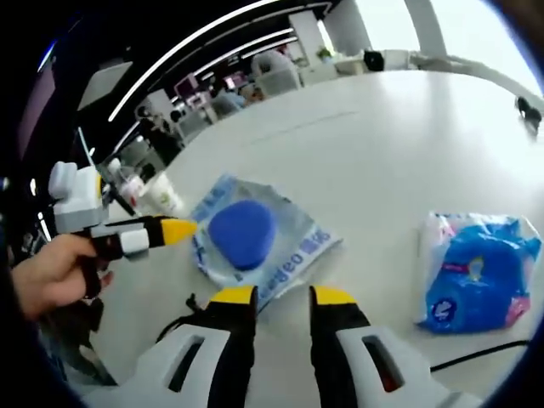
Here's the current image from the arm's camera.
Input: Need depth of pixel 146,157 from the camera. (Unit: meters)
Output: About 3.253 m.
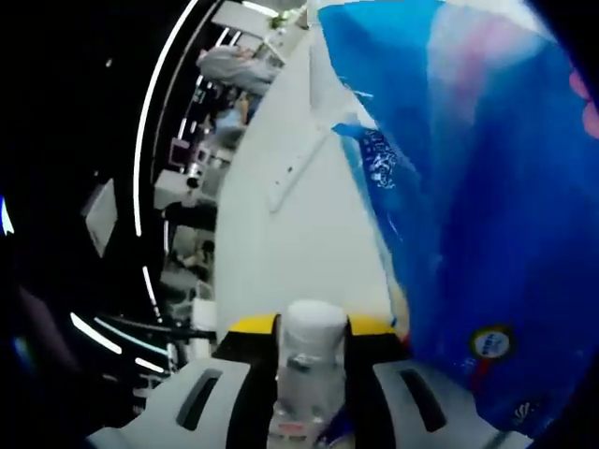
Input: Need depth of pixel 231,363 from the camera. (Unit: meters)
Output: About 0.056 m.
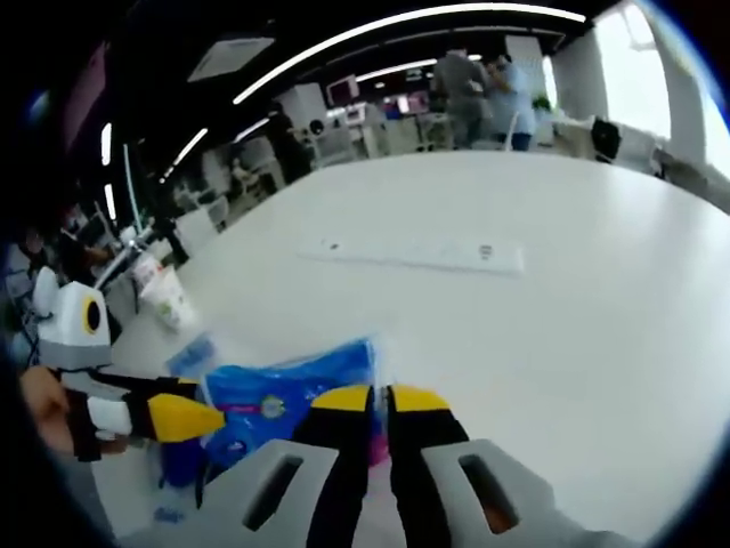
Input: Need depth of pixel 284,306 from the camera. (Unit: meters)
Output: About 0.260 m.
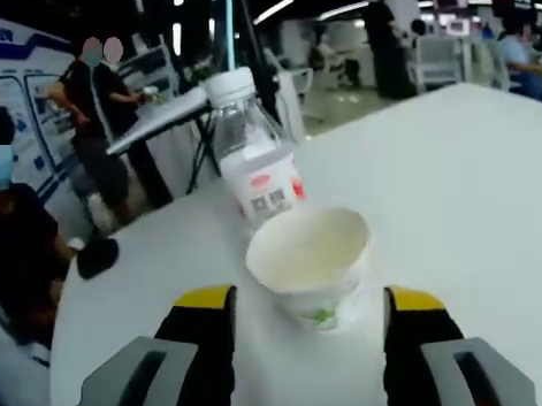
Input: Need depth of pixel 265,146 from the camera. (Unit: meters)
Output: About 0.164 m.
